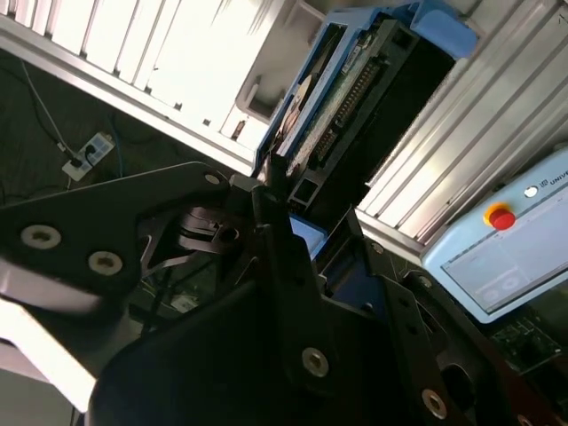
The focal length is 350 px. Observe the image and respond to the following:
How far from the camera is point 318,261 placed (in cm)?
14.2

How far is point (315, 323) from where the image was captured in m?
0.076

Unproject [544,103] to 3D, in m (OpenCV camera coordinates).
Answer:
(0.336, -0.138, 0.446)

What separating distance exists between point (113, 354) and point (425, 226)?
21.22 inches

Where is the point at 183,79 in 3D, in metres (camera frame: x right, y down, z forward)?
(-0.121, -0.160, 0.427)

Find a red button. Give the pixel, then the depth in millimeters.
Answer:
(501,217), 459 millimeters

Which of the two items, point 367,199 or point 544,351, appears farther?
point 544,351

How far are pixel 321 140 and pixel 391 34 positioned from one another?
42 mm

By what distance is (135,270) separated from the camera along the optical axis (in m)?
0.073

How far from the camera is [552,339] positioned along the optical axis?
188.2 cm

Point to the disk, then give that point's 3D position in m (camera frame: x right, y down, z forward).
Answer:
(355, 89), at (0.025, -0.042, 0.121)

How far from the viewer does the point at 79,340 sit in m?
0.066

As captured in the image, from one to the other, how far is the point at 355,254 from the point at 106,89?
418 mm

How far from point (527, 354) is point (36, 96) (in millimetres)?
2631

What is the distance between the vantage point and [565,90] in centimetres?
43.8

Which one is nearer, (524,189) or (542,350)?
(524,189)

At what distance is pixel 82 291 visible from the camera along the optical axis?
6.5 centimetres

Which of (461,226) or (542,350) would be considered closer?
(461,226)

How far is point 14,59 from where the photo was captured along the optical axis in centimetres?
116.7
